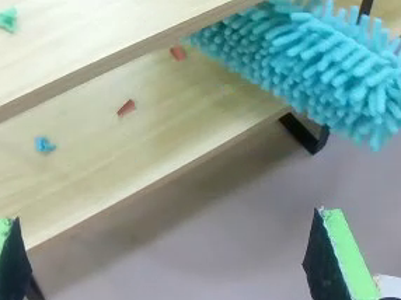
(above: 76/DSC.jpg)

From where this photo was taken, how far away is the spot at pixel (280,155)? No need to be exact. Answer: 68 centimetres
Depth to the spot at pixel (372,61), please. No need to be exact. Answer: 39 centimetres
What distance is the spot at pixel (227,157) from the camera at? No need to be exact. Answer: 68 centimetres
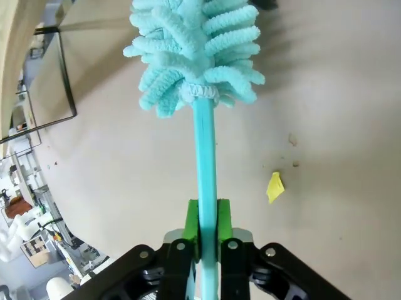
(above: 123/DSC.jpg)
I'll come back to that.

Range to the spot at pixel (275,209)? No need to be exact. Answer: 21 centimetres
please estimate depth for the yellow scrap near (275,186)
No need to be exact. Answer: 20 centimetres
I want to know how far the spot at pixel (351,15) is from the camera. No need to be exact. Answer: 11 centimetres
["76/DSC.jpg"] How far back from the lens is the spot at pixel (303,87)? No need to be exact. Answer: 42 centimetres
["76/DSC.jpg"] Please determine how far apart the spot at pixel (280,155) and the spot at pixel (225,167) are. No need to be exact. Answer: 8 centimetres
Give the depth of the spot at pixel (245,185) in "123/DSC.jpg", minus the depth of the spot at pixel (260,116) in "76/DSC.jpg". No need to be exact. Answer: -29 centimetres
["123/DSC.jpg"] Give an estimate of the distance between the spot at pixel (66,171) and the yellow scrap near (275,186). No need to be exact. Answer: 56 centimetres
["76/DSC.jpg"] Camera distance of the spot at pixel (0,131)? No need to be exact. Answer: 50 centimetres
